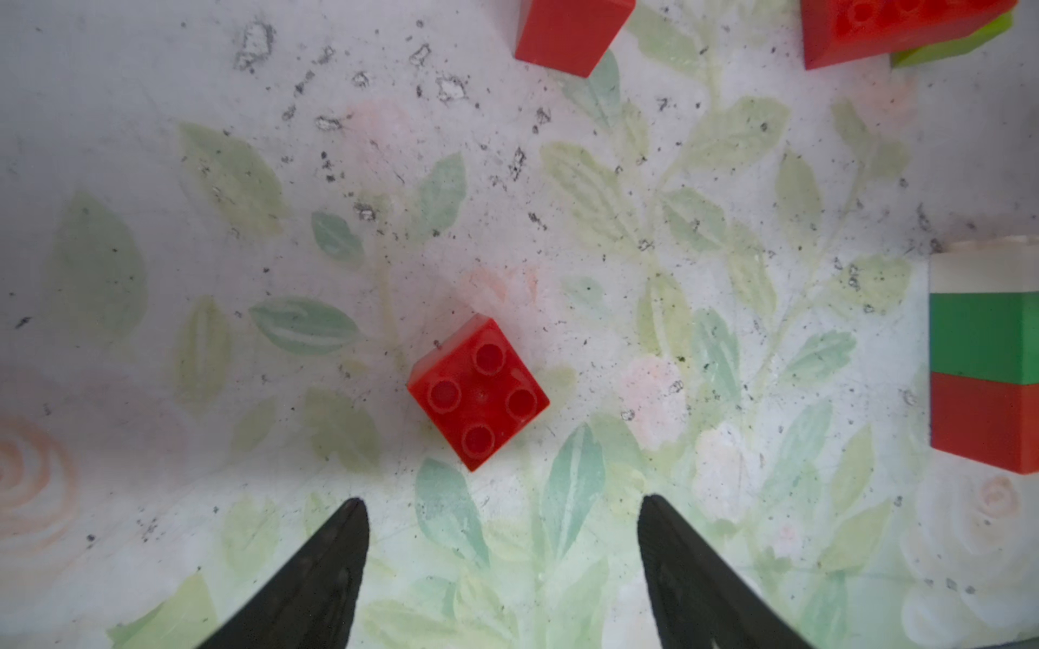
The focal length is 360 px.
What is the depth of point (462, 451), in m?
0.106
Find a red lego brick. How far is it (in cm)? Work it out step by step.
Location: (474, 386)
Edge pixels: (434, 423), (519, 358)
Size in pixels = sqrt((519 - 434)^2 + (423 - 358)^2) = 107 px
Real size: about 3.0 cm
Depth = focal length * real size / size in pixels = 360 * 3.0 / 107 = 10.1 cm
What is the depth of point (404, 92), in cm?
13.9
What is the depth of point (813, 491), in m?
0.179
